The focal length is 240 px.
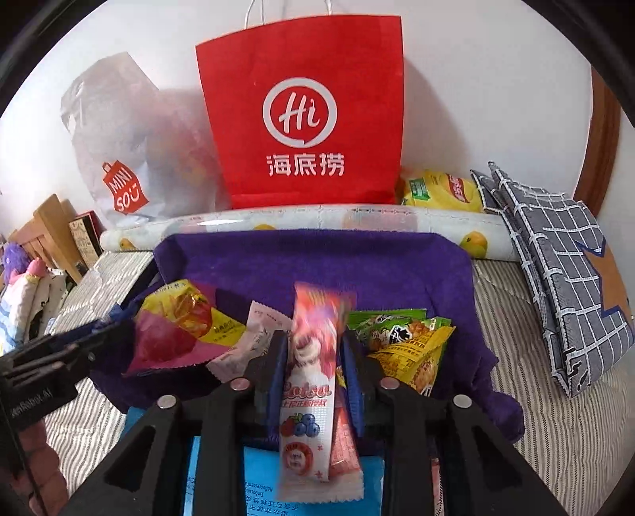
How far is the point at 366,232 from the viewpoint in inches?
9.91

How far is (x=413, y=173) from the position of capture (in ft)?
1.051

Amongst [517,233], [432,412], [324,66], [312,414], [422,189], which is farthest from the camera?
[422,189]

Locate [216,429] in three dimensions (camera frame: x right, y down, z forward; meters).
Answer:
(-0.028, 0.045, 0.056)

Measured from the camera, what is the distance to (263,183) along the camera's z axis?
298 millimetres

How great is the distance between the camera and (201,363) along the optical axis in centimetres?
15.1

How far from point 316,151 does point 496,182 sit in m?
0.236

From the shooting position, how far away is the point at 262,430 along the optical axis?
65 mm

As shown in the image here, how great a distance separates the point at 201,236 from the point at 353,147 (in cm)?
20.7

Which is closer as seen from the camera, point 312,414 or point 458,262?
point 312,414

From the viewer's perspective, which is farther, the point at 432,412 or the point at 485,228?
the point at 485,228

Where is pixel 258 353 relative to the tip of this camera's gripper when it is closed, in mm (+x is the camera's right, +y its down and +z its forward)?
(-39, 17, 30)

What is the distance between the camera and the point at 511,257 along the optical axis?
0.240 metres

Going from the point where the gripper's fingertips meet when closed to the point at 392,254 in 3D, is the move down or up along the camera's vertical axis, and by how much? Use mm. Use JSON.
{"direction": "up", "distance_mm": 59}

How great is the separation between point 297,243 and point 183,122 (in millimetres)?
266

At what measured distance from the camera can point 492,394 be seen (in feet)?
0.379

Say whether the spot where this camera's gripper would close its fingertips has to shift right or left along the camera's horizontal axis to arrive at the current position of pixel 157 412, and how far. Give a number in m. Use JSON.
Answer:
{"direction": "left", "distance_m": 0.051}

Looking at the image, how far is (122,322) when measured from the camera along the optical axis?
0.414 ft

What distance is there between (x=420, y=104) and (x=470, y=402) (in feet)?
1.246

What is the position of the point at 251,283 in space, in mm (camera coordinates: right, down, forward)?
(-65, 8, 253)

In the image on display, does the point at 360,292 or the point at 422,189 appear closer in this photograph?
the point at 360,292

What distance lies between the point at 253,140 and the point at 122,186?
0.740ft

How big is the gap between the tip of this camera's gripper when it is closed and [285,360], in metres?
0.029

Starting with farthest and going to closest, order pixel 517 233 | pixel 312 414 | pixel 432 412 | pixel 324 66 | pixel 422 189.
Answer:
pixel 422 189 → pixel 517 233 → pixel 324 66 → pixel 312 414 → pixel 432 412

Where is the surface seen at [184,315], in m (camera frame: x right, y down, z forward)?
(-0.097, 0.030, 0.165)

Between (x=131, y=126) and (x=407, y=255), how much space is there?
0.377m

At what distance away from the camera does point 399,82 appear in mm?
175
